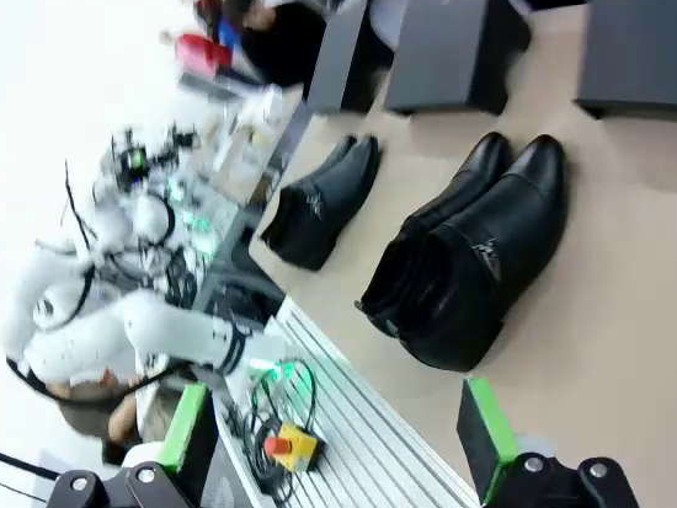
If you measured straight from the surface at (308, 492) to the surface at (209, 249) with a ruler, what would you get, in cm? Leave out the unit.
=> 155.1
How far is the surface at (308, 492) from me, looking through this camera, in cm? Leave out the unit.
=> 78.9
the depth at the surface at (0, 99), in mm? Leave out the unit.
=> 3775
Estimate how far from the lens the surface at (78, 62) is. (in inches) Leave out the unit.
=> 161.1
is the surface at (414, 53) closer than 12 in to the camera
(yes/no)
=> no
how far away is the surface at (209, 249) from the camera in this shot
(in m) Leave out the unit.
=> 2.140
